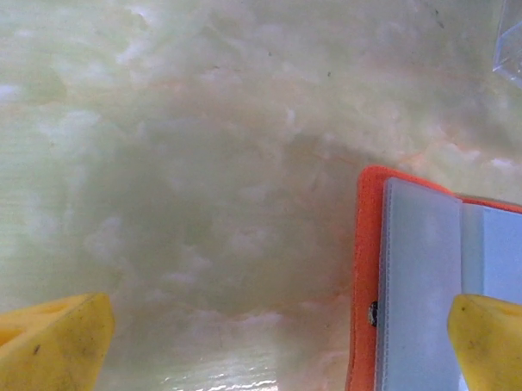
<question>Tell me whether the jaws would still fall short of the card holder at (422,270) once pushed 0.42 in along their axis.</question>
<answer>yes</answer>
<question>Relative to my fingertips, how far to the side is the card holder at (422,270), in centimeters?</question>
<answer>5.2 cm right.</answer>
